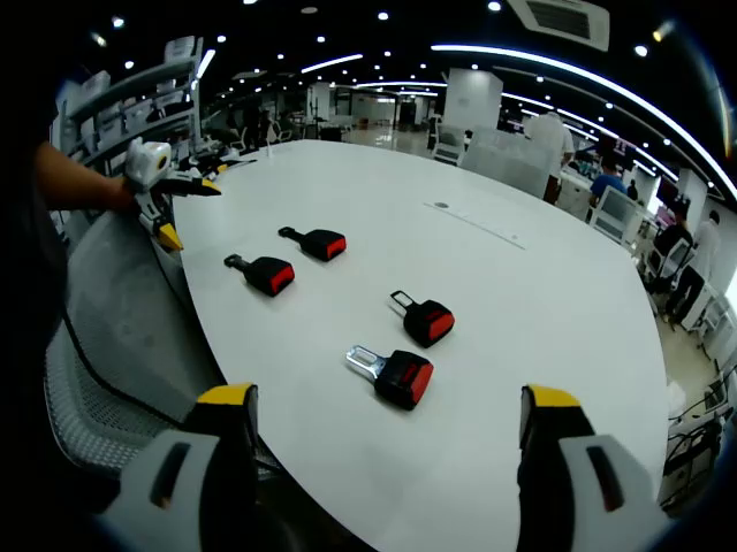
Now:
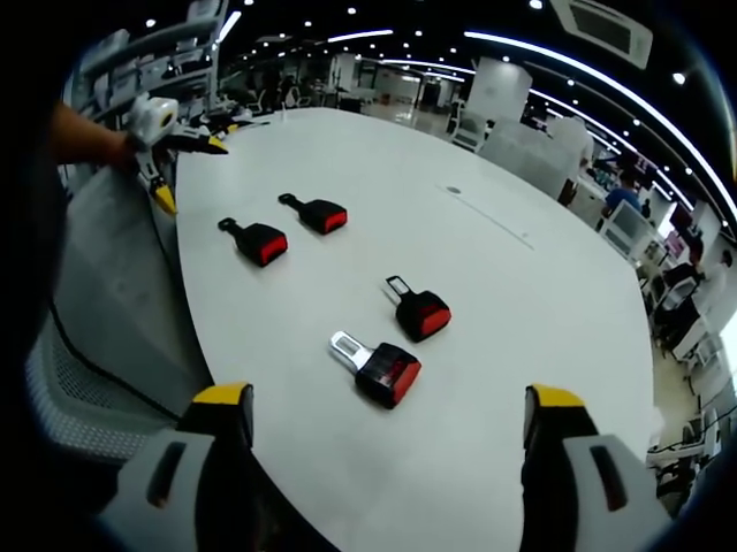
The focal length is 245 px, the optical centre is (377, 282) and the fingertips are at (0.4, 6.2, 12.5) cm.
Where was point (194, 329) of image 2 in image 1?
[214, 359]
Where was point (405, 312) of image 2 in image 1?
[412, 321]
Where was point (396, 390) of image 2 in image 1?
[414, 391]
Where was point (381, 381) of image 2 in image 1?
[398, 384]
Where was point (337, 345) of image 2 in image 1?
[353, 358]
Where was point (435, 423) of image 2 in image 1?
[454, 419]
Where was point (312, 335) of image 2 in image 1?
[328, 352]
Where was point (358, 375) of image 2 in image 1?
[377, 382]
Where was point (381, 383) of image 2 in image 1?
[399, 386]
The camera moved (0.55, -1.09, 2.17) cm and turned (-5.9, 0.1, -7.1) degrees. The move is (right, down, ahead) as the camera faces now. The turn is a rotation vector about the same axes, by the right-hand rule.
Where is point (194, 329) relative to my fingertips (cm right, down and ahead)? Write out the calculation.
Match in image 1: (214, 359)
Lens distortion: too large to triangulate
Depth by eye ≈ 22.7 cm
Right of the camera ≈ -21.8 cm
Down from the camera ≈ 5.6 cm
Offset = (right, down, depth) − fingertips = (-21.8, 5.6, 22.7) − (0.4, 6.2, 12.5) = (-22.2, -0.6, 10.2) cm
Would closing now pinch that exact spot? no
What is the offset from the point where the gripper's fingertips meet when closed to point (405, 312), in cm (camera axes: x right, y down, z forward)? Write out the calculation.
Match in image 1: (412, 321)
Lens distortion: too large to triangulate
Depth by eye ≈ 26.1 cm
Right of the camera = (x − centre x) × depth / focal length = (405 − 377) × 26.1 / 245 = 3.0 cm
Down from the camera = (y − centre y) × depth / focal length = (312 − 282) × 26.1 / 245 = 3.2 cm
Offset = (right, down, depth) − fingertips = (3.0, 3.2, 26.1) − (0.4, 6.2, 12.5) = (2.6, -3.0, 13.6) cm
Would closing now pinch that exact spot? no
